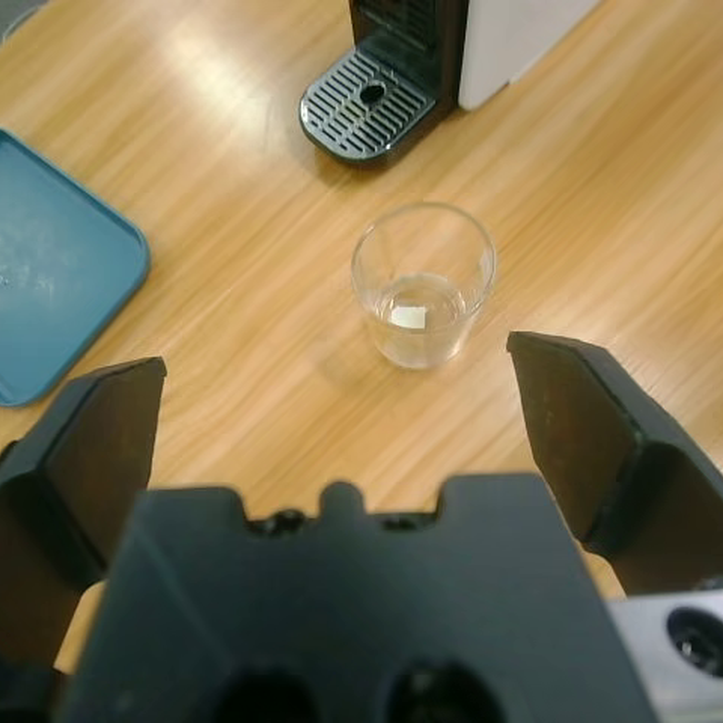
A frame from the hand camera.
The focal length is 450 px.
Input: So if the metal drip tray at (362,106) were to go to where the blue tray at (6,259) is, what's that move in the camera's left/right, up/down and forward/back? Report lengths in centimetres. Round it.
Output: Left 29 cm / down 9 cm / forward 5 cm
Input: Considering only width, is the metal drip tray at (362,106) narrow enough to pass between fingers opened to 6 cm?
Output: No
